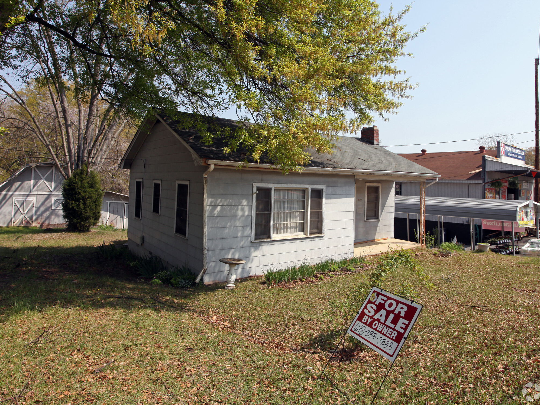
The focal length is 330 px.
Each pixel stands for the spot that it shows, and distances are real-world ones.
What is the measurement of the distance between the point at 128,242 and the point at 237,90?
961 cm

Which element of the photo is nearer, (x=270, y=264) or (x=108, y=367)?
(x=108, y=367)

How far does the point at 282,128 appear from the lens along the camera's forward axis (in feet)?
25.6

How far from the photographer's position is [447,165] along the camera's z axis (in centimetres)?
2666

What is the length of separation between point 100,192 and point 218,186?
16.1 metres

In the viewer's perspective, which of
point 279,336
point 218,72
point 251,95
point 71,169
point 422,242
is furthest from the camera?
point 71,169

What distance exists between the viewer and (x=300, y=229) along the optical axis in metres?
10.1

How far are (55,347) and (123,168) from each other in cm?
1070

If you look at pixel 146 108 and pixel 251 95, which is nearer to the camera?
pixel 251 95

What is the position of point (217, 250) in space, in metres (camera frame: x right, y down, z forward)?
(-1.33, 1.23, 8.38)

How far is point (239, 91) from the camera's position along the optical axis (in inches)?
279

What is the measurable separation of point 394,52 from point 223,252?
25.6 ft

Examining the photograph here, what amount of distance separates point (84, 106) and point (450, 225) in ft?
88.0

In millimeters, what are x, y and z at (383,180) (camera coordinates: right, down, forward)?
(5006, -990, 14649)

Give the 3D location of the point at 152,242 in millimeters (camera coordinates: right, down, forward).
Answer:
(-4094, 1403, 11468)

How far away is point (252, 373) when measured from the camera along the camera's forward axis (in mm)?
4303

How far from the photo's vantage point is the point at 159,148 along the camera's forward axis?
11.2 meters

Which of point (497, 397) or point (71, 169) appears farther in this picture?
point (71, 169)

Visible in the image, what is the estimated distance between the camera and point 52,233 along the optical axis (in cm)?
1983

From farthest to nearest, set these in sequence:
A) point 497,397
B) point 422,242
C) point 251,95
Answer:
1. point 422,242
2. point 251,95
3. point 497,397

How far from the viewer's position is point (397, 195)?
25328mm

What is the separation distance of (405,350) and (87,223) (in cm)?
2090

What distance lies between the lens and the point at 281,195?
9636 millimetres
